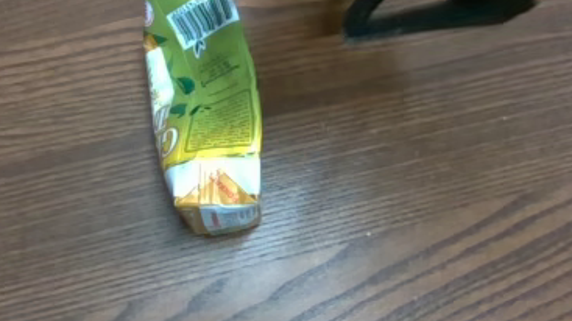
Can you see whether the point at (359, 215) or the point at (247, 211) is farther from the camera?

Of the pair the point at (359, 215) and the point at (247, 211), the one farther out is the point at (359, 215).

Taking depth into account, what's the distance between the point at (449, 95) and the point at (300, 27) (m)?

The distance of the point at (449, 95) from the point at (300, 27) is about 0.099 m.

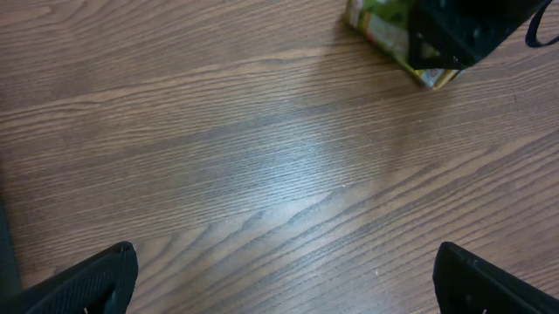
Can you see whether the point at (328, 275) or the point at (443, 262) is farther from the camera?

Of the pair the point at (328, 275) and the point at (443, 262), the one farther out is the point at (328, 275).

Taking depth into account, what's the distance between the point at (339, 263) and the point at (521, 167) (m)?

The distance of the point at (339, 263) from the point at (521, 167) is about 0.217 m.

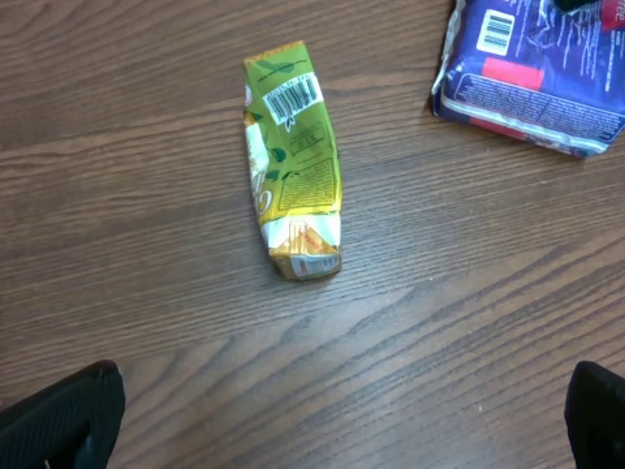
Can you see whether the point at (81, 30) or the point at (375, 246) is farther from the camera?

Of the pair the point at (81, 30) and the point at (375, 246), the one farther out is the point at (81, 30).

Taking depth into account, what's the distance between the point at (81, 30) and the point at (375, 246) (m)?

The distance of the point at (81, 30) from the point at (375, 246) is about 0.276 m.

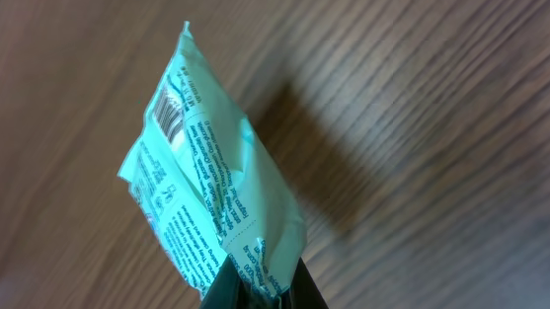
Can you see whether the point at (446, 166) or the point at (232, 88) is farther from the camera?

Of the pair the point at (446, 166) and the point at (232, 88), the one farther out is the point at (232, 88).

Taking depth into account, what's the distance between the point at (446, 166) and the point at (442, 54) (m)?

The distance of the point at (446, 166) from the point at (442, 54) is about 0.064 m.

